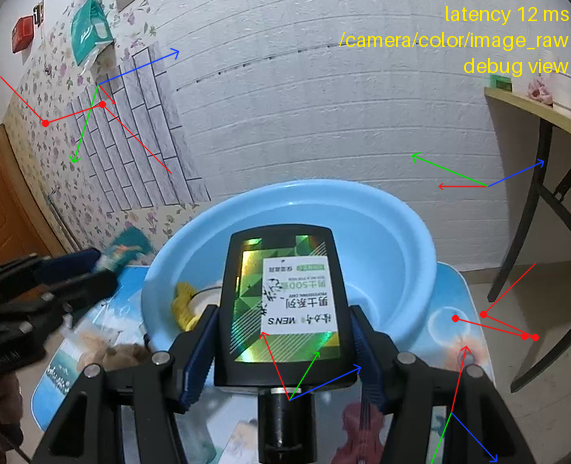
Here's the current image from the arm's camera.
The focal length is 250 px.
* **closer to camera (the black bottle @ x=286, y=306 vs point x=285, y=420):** point x=285, y=420
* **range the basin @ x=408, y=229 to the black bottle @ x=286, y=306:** 14.5 centimetres
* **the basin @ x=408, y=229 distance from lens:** 19.8 centimetres
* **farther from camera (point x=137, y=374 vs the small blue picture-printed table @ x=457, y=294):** the small blue picture-printed table @ x=457, y=294
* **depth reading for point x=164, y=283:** 21.2 centimetres
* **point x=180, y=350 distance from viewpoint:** 7.7 centimetres
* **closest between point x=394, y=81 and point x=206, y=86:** point x=394, y=81
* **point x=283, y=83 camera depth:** 56.8 centimetres
